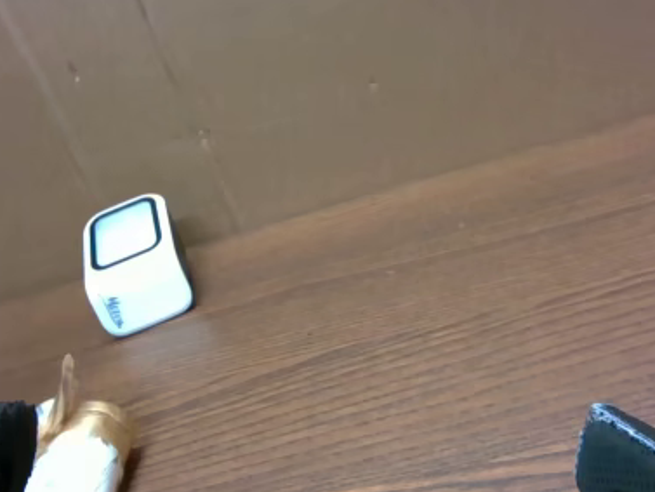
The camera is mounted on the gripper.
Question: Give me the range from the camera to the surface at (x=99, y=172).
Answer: The distance from the camera to the surface at (x=99, y=172) is 25.2 in.

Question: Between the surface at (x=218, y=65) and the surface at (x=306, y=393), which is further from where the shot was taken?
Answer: Of the pair the surface at (x=306, y=393) and the surface at (x=218, y=65), the one farther out is the surface at (x=218, y=65).

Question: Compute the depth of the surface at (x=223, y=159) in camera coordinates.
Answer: Relative to the camera, the surface at (x=223, y=159) sits at a depth of 24.7 in.

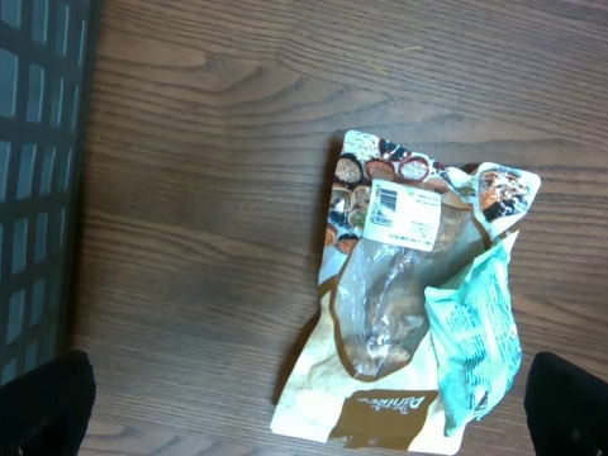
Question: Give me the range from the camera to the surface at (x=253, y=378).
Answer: The distance from the camera to the surface at (x=253, y=378) is 12.5 in.

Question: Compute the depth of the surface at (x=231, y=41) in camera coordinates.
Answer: Relative to the camera, the surface at (x=231, y=41) sits at a depth of 11.2 in.

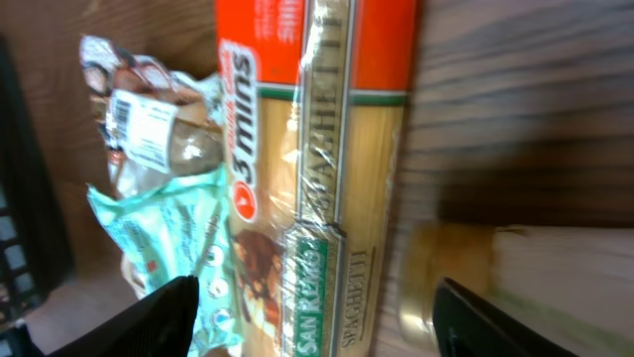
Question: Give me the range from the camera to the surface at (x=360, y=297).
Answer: The distance from the camera to the surface at (x=360, y=297) is 5.9 in.

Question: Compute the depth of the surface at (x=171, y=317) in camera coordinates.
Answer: Relative to the camera, the surface at (x=171, y=317) sits at a depth of 3.1 in.

